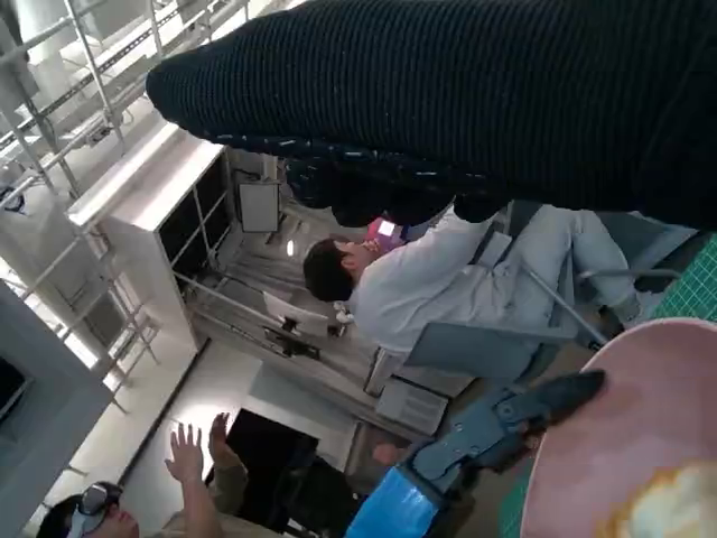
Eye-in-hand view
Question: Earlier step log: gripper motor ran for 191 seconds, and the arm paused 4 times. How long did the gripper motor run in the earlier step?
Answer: The gripper motor ran for 191 seconds.

Question: Could you estimate how far the spot at pixel (504, 101) is from the camera?
Answer: 8.3 cm.

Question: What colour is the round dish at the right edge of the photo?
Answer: The round dish is pink.

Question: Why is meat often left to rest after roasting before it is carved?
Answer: Resting lets the juices settle so that less is lost when the meat is cut.

Question: Tell me how far into the scene the surface at (548, 76) sits, measured from the camera.
Answer: 7.9 cm.

Question: Determine the distance from the surface at (548, 76) to the surface at (605, 148).
Answer: 1.7 cm.

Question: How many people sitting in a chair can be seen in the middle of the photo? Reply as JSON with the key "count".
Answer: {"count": 1}

Question: From this vantage point, how far off is the surface at (306, 33)?
Answer: 8.9 cm.

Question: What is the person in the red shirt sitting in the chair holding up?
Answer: The shirt is white, not red; something with a lit screen.

